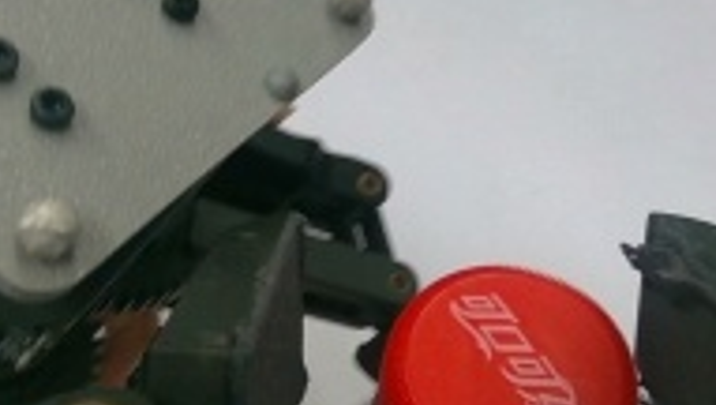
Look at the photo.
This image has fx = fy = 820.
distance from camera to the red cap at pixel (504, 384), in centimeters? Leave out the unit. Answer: 8.5
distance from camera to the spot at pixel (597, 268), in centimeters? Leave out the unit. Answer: 33.2
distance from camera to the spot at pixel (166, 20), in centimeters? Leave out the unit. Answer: 7.9
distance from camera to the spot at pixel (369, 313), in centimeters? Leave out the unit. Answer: 16.5
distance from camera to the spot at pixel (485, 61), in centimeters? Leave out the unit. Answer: 42.5
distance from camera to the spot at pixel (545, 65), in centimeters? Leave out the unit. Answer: 42.1
